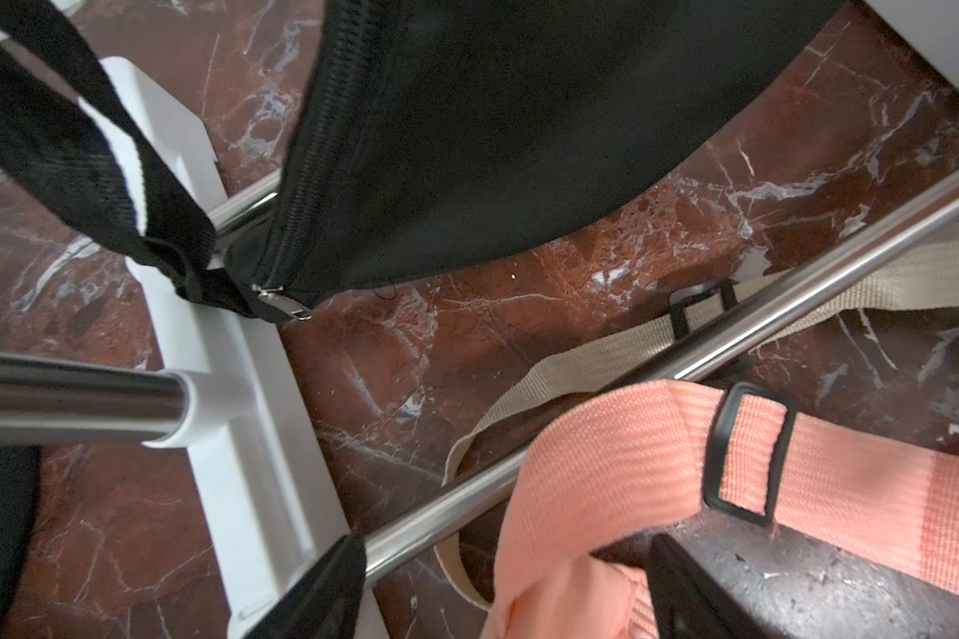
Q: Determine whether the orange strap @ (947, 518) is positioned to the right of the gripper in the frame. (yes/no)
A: Yes.
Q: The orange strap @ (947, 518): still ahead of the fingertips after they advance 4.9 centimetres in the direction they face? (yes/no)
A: No.
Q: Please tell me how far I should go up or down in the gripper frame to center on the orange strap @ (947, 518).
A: Down by 2.3 centimetres.
